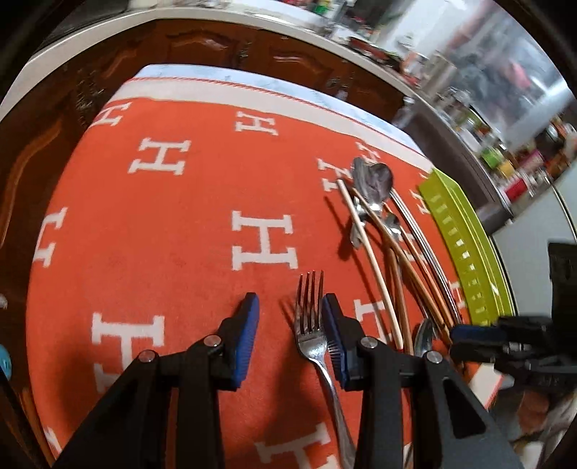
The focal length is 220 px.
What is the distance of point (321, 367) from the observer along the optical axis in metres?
0.122

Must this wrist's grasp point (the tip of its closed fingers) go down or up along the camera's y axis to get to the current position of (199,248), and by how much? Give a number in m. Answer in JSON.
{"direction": "up", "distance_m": 0.032}

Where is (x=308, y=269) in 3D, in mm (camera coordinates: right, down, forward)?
(15, 17, 157)

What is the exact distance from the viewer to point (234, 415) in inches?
3.61

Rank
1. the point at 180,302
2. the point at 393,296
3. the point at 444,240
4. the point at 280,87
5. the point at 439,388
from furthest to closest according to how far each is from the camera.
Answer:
the point at 280,87, the point at 444,240, the point at 393,296, the point at 180,302, the point at 439,388

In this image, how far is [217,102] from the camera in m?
0.218

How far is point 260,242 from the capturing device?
0.497 ft

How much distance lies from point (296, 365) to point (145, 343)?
89 millimetres

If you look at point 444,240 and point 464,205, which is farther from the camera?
point 464,205

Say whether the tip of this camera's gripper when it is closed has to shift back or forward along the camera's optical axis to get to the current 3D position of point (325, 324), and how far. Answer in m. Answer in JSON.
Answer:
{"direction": "back", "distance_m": 0.027}

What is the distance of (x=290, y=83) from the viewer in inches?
14.03

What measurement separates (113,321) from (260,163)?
0.170 meters

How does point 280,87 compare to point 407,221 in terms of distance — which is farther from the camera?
point 280,87

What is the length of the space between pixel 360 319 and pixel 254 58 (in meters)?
0.810

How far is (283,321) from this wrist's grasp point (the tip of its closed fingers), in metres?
0.013

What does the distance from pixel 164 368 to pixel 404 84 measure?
115.2 cm

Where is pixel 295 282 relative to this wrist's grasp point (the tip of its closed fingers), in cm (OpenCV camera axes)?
(0.6, -1.0, 1.7)

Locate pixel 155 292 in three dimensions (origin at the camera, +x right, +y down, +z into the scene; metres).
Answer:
(-0.075, 0.027, 0.108)

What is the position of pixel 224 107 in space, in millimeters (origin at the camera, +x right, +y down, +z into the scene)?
(-74, -161, 218)

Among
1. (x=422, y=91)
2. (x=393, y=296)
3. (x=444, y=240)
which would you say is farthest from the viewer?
(x=422, y=91)

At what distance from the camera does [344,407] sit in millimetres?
115

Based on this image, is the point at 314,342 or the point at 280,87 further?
the point at 280,87

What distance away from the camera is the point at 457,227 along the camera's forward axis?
0.833ft

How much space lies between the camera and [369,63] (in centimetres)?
60.3

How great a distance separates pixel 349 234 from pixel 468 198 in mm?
749

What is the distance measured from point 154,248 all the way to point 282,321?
92mm

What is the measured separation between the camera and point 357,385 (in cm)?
6.6
